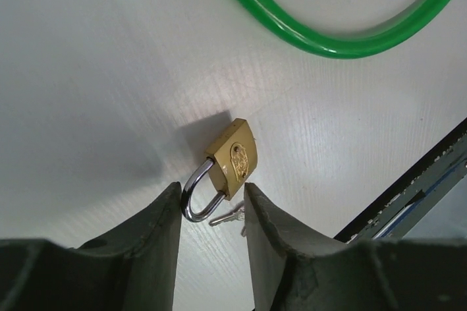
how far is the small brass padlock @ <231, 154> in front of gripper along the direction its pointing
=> 1.0 cm.
